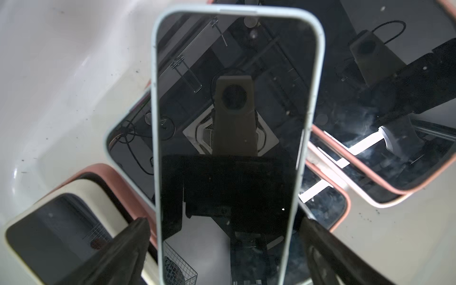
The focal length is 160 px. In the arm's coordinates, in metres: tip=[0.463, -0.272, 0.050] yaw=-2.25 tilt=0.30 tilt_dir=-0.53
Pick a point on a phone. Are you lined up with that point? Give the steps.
Phone: pixel (227, 205)
Going straight down, the gripper lands at: (225, 228)
Gap right in the picture: about 0.001 m
Gap up in the picture: about 0.016 m
Picture right, in the arm's axes = (cos(yaw), sin(yaw)) = (cos(-2.25), sin(-2.25)) = (-0.628, -0.778)
Picture up, in the arm's axes = (-sin(yaw), cos(yaw)) = (0.778, -0.628)
Move = gap right * picture right + gap up * picture up = 0.001 * (-0.628, -0.778) + 0.016 * (0.778, -0.628) = (0.012, -0.011) m
Target = tip + move = (0.463, -0.272) + (0.012, -0.011) = (0.475, -0.283) m
Length of the move = sqrt(0.012^2 + (-0.011)^2) = 0.016 m
Lined up (within 0.02 m)? 0.016 < 0.02, so yes
